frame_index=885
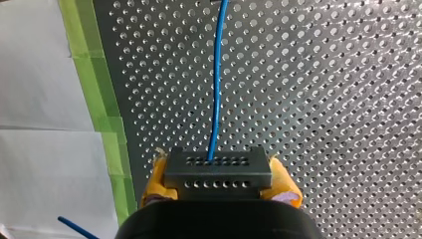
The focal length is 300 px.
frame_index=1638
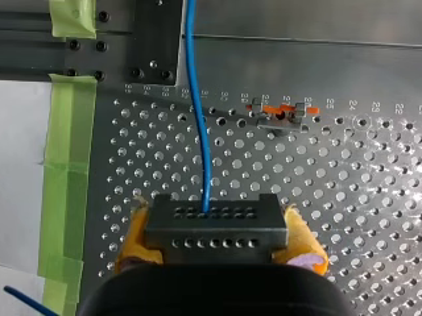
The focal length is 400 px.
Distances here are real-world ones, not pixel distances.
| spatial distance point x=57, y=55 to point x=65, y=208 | 16.3 centimeters |
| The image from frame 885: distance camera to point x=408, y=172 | 44.5 centimeters |
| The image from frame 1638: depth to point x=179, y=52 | 39.7 centimeters |
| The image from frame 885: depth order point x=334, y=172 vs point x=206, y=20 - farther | Point x=334, y=172 |
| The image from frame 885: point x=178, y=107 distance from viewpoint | 45.3 centimeters |
